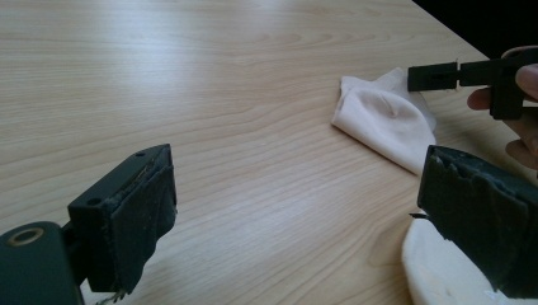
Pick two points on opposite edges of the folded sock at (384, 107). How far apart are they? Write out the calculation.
Real size ≈ 9.8 cm
Edge pixels: (340, 80), (434, 138)
Apparent size = √((434 - 340)² + (138 - 80)²) = 110 px
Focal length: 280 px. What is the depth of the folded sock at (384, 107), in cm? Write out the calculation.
Distance from the camera = focal length × real size / apparent size = 280 × 9.8 / 110 = 24.9 cm
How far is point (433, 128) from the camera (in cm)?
26.6
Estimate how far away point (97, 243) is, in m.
0.061
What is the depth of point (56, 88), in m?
0.164
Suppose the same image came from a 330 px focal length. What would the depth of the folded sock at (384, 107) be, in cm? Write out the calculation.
Distance from the camera = focal length × real size / apparent size = 330 × 9.8 / 110 = 29.4 cm
